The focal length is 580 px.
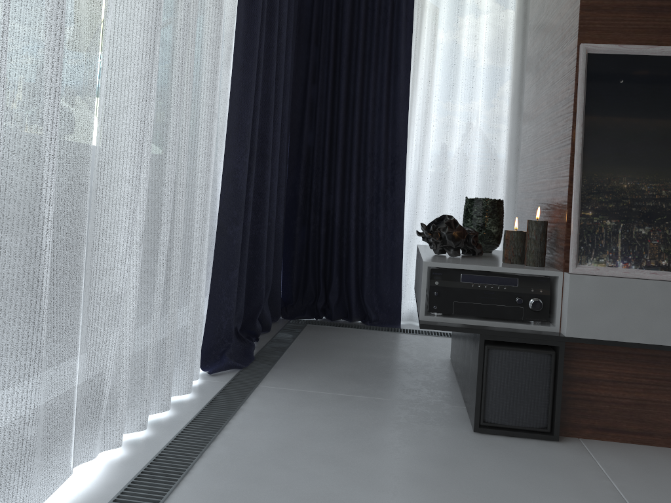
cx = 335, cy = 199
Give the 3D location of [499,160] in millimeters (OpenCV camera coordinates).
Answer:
(929, -221, 3276)

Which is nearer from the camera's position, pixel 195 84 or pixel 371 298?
pixel 195 84

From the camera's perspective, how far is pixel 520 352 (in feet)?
5.72

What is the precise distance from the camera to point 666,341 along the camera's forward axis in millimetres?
1692

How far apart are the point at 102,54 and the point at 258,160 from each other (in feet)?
4.48

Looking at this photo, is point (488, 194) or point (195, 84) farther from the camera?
point (488, 194)

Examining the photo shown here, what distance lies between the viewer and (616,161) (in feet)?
5.72

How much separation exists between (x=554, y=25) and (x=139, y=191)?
5.11ft

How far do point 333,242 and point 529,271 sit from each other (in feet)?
5.17

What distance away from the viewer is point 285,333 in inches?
114

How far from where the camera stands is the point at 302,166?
3284 mm

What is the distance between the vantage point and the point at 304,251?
3365 millimetres

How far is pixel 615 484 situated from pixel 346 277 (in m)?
1.96

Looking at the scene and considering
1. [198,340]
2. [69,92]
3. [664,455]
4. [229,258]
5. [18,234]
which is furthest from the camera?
[229,258]

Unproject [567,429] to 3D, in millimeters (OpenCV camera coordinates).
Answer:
(710, 704, 1775)

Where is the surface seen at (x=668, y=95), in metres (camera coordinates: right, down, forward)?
(1.00, -0.31, 1.74)

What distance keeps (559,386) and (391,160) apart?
5.83 feet

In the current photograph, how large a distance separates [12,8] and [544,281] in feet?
5.13

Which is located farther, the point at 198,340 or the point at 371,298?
the point at 371,298

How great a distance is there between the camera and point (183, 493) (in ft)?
4.25

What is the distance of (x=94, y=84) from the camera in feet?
4.13

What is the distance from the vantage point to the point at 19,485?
1090 millimetres

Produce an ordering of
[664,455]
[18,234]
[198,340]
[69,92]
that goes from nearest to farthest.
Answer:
[18,234] < [69,92] < [664,455] < [198,340]
